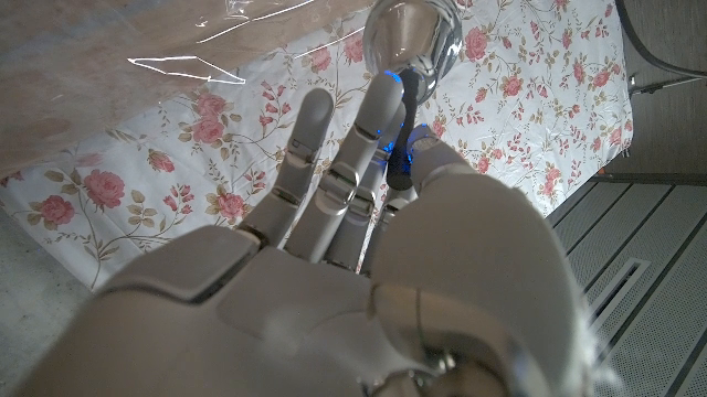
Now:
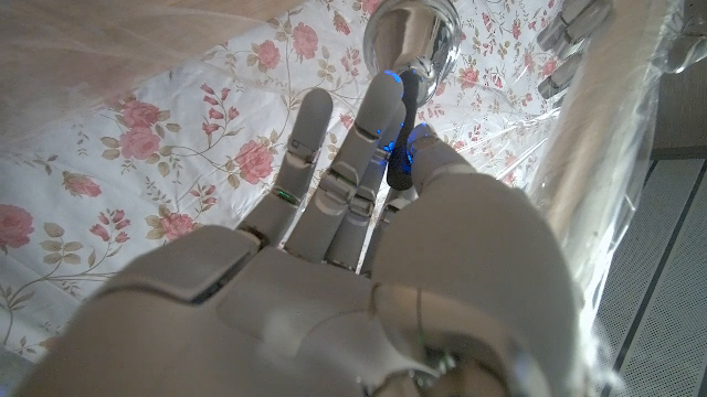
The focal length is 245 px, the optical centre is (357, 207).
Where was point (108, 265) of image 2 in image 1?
[174, 231]
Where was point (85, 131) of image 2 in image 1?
[168, 116]
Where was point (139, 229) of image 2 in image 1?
[200, 204]
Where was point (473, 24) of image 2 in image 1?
[520, 33]
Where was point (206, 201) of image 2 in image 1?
[256, 185]
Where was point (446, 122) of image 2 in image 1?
[485, 129]
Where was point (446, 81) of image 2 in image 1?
[488, 88]
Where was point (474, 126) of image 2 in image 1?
[514, 135]
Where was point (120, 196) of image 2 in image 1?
[188, 174]
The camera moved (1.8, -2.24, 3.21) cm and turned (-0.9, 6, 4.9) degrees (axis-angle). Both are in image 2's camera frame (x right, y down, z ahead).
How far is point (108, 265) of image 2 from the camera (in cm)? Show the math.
Same point in image 1: (174, 231)
Lens distortion: small
Without the rotation = (174, 231) rotated by (0.9, -6, -4.9) degrees = (134, 247)
Disparity in x = 134 − 108 = 26 px
Pixels from centre = 134 − 357 = -223 px
Depth = (focal length × move right − pixels from centre × move ahead) ÷ disparity = (245 × 1.8 − (-223) × 3.21) ÷ 26 = (441 − (-715.83)) ÷ 26 = 1156.83 ÷ 26 = 44.5 cm
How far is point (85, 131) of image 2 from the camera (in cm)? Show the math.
Same point in image 1: (168, 116)
Lens distortion: small, but non-square pixels can throw off triangulation
Estimated depth ≈ 41.8 cm
